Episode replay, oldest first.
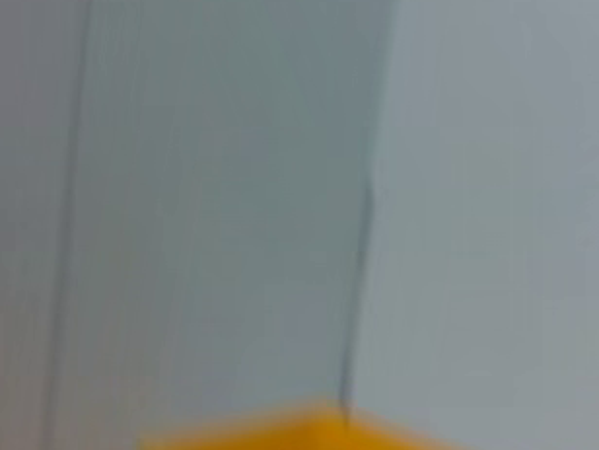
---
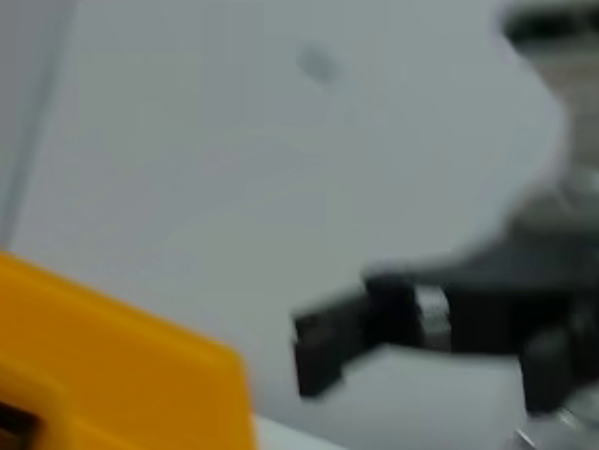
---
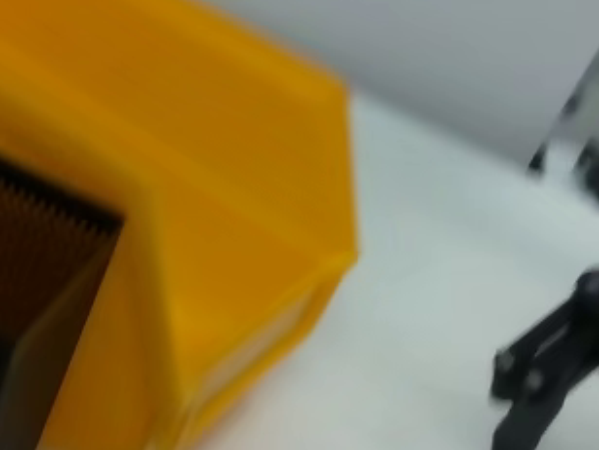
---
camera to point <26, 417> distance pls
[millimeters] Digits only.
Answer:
312
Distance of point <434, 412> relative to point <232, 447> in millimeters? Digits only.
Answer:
107
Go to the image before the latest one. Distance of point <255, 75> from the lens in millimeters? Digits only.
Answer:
875
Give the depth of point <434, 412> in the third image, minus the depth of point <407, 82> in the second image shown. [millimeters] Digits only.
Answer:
-364
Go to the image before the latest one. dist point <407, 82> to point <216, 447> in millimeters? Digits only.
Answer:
410
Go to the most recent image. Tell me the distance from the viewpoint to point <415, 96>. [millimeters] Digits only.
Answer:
805
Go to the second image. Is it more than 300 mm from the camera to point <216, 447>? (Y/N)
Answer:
Y.
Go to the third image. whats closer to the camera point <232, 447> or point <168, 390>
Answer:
point <168, 390>
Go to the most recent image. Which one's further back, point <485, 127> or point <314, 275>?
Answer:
point <485, 127>
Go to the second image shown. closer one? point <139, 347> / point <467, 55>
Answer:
point <139, 347>
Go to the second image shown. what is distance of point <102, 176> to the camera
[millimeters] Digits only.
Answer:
893
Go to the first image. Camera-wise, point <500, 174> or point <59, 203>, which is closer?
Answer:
point <59, 203>
